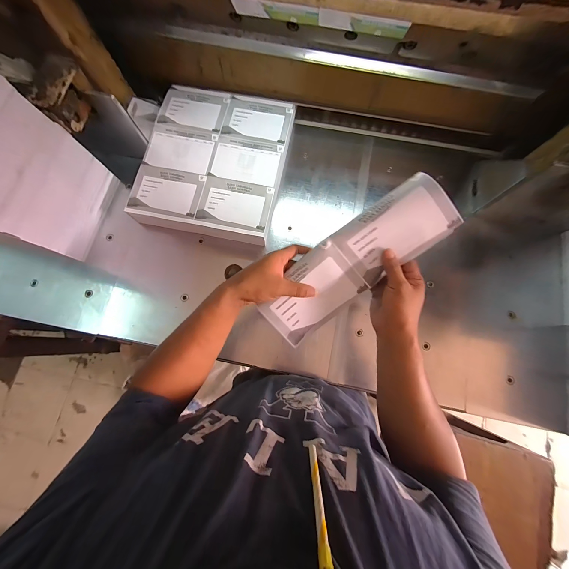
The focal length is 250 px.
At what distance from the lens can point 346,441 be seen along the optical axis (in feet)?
0.95

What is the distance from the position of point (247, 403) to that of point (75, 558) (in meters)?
0.20

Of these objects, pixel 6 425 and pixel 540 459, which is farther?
pixel 6 425

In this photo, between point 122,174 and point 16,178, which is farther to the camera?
point 122,174

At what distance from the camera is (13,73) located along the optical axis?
18.29 inches

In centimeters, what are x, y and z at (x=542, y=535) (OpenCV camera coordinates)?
(67.0, 65.1, 64.8)

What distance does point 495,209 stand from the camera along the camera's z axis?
0.54m

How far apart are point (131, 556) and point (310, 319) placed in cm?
30.2

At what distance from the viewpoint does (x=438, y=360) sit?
1.836 feet

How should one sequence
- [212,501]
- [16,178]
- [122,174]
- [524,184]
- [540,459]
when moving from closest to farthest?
[212,501]
[16,178]
[524,184]
[122,174]
[540,459]

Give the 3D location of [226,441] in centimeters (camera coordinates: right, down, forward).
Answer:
(-5.8, 15.8, 25.2)

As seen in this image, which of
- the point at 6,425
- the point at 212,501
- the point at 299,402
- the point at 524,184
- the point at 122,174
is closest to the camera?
the point at 212,501

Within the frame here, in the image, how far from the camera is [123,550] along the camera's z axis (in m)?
0.16

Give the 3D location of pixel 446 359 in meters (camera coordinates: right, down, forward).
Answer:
(0.354, 0.163, 0.546)

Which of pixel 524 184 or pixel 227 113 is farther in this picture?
pixel 227 113

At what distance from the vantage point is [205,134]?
0.58 meters

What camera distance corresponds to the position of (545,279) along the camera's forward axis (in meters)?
0.58

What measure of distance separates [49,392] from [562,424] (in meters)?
1.94

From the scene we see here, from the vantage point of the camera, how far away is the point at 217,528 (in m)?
0.17

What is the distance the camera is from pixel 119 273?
0.57m

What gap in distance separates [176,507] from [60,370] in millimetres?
1614

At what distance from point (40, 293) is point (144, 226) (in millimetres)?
267

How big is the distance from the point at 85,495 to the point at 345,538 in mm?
205
